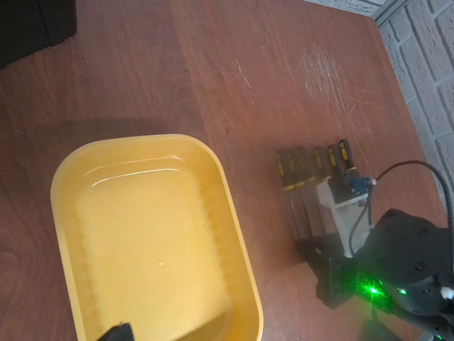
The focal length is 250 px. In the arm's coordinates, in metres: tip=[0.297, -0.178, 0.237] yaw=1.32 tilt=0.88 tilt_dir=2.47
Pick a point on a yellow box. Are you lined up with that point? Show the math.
Yellow box: at (155, 259)
Going straight down, the gripper lands at: (162, 295)
Error right in the picture: about -0.011 m
Error up in the picture: about 0.039 m
Picture right, in the arm's axes = (cos(yaw), sin(yaw)) = (cos(1.32), sin(1.32)) = (0.248, 0.969)
Picture up, in the arm's axes = (-sin(yaw), cos(yaw)) = (-0.969, 0.248)
Move = error right * picture right + error up * picture up = -0.011 * (0.248, 0.969) + 0.039 * (-0.969, 0.248) = (-0.041, -0.001) m
New position = tip + move = (0.297, -0.178) + (-0.041, -0.001) = (0.256, -0.179) m
Distance to move = sqrt((-0.041)^2 + (-0.001)^2) = 0.041 m
Lined up (within 0.02 m)? 0.041 >= 0.02, so no
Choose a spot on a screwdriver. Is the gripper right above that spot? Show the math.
Screwdriver: at (287, 177)
Going straight down, the gripper lands at: (162, 295)
Error right in the picture: about 0.187 m
Error up in the picture: about 0.170 m
Picture right, in the arm's axes = (cos(yaw), sin(yaw)) = (cos(1.32), sin(1.32)) = (0.248, 0.969)
Picture up, in the arm's axes = (-sin(yaw), cos(yaw)) = (-0.969, 0.248)
Move = error right * picture right + error up * picture up = 0.187 * (0.248, 0.969) + 0.170 * (-0.969, 0.248) = (-0.118, 0.223) m
New position = tip + move = (0.297, -0.178) + (-0.118, 0.223) = (0.179, 0.045) m
Distance to move = sqrt((-0.118)^2 + 0.223^2) = 0.252 m
Lined up (within 0.02 m)? 0.252 >= 0.02, so no
